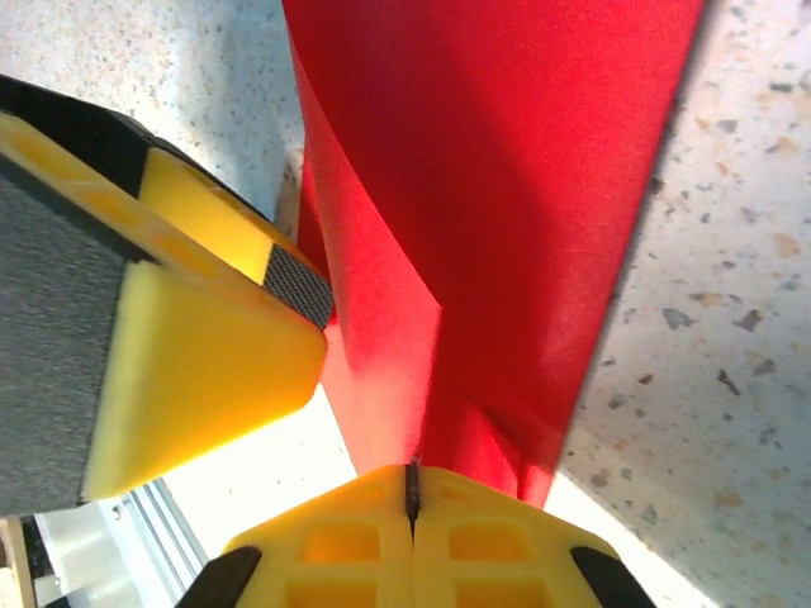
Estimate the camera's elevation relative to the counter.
8.5 cm
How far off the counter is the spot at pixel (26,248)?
7.4 cm
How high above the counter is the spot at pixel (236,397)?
5.1 cm
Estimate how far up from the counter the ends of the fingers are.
2.5 cm
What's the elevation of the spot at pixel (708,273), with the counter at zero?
0.0 cm
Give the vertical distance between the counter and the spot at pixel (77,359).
7.1 cm
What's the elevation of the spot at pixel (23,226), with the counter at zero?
7.4 cm
